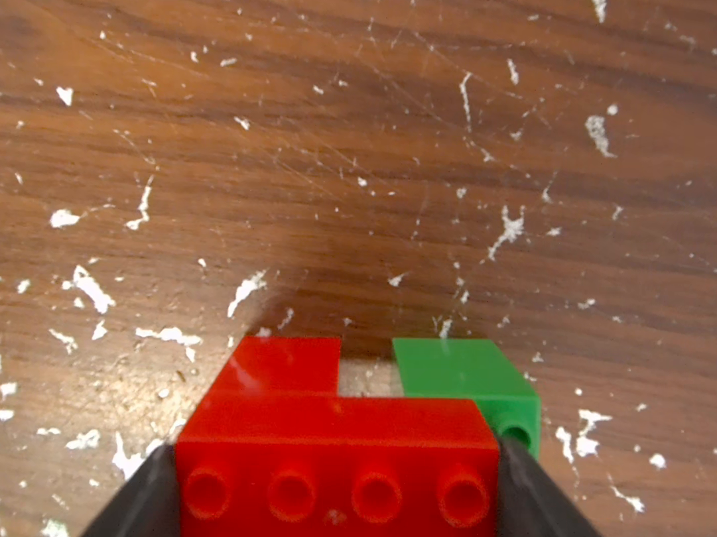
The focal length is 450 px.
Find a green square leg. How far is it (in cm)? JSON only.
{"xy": [465, 375], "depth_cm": 11.7}
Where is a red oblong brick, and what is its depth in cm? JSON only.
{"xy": [337, 496], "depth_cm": 8.5}
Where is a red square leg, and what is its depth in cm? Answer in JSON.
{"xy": [279, 365], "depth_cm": 12.1}
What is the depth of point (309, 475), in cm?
8.4
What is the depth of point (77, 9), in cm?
14.0
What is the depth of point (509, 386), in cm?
11.0
